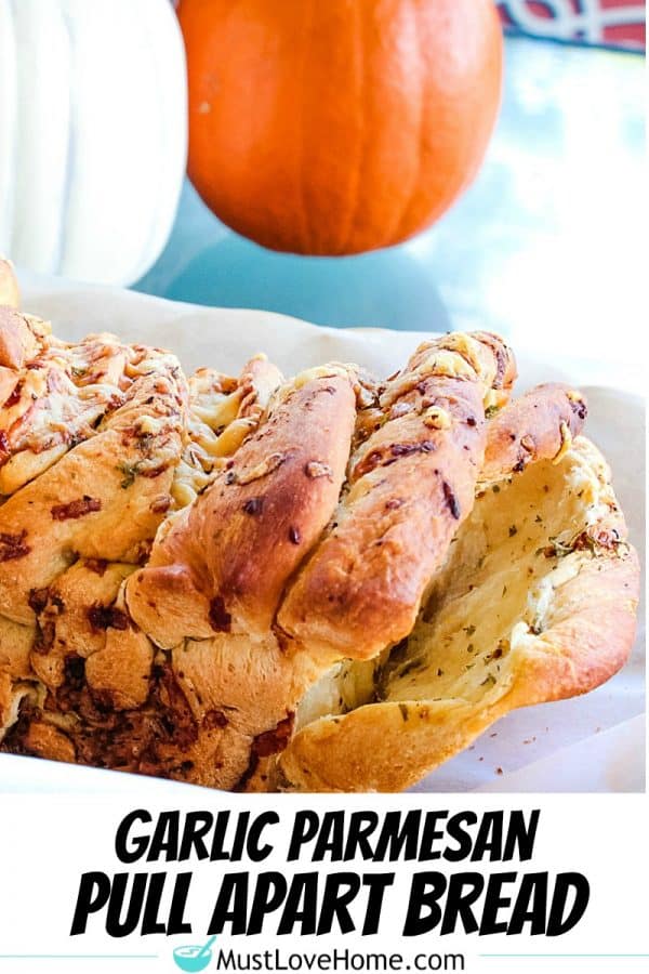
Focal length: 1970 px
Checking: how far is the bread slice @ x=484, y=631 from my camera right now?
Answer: 45.3 centimeters
